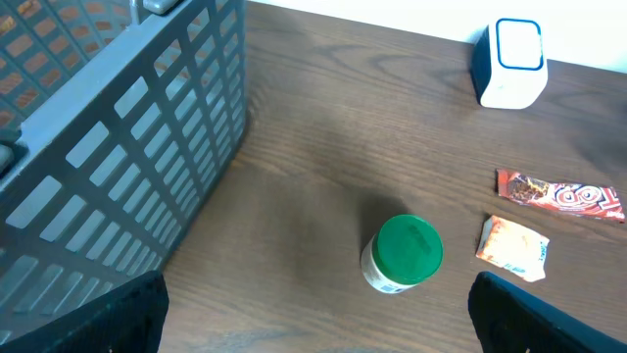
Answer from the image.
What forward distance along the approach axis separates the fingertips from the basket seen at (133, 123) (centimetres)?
11.5 centimetres
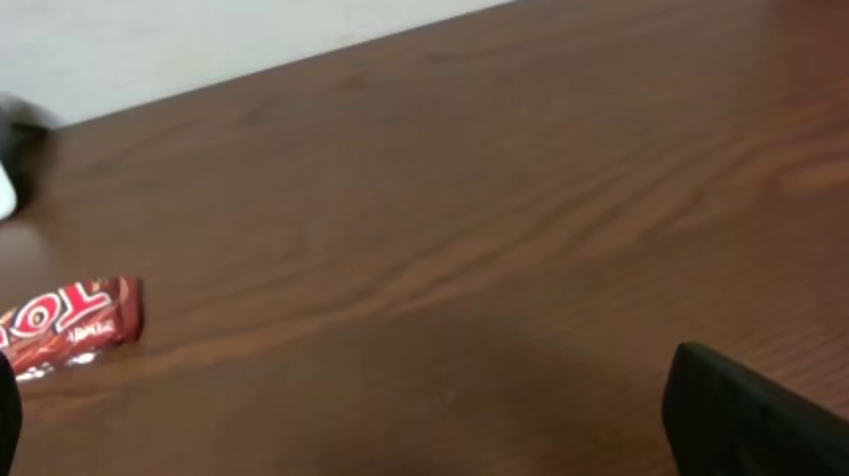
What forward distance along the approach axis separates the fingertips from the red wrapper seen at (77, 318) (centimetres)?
20.4 centimetres
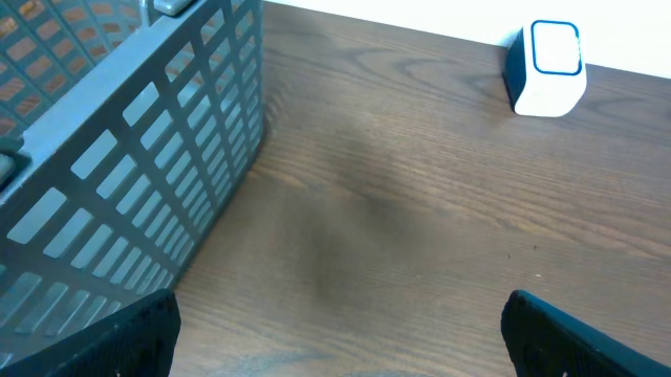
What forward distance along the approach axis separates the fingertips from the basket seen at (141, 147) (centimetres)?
11.5 centimetres
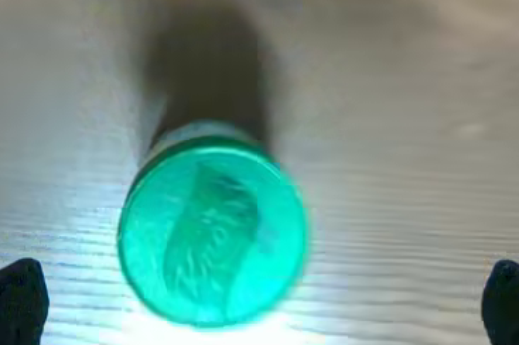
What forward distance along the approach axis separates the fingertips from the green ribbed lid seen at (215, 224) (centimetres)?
5.2 centimetres
